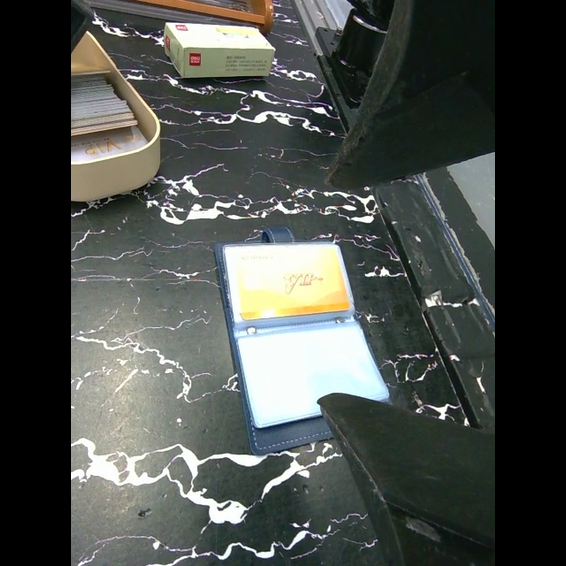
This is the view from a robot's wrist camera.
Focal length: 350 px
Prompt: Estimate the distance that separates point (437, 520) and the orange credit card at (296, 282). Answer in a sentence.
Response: distance from point (437, 520) to the orange credit card at (296, 282) is roughly 20.1 cm

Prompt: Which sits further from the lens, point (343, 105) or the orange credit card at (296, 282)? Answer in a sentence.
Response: From the camera's viewpoint, the farther of the orange credit card at (296, 282) and point (343, 105) is point (343, 105).

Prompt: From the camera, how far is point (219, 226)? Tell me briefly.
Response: The distance between the lens and point (219, 226) is 29.2 cm.

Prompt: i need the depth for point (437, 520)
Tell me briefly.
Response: The depth of point (437, 520) is 7.0 cm.

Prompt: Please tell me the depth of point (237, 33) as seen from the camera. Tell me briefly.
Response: The camera is separated from point (237, 33) by 40.2 cm.

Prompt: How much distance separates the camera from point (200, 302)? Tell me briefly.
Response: Point (200, 302) is at a depth of 25.2 cm.

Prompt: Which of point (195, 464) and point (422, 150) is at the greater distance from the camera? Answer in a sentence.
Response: Given point (195, 464) and point (422, 150), the farther one from the lens is point (195, 464).

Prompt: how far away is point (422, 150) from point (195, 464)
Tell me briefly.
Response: The distance from point (195, 464) to point (422, 150) is 19.5 cm.

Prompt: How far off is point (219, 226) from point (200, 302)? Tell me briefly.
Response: The distance from point (200, 302) to point (219, 226) is 7.5 cm.

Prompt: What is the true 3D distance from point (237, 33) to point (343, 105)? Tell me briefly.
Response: The distance from point (237, 33) to point (343, 105) is 15.4 cm.

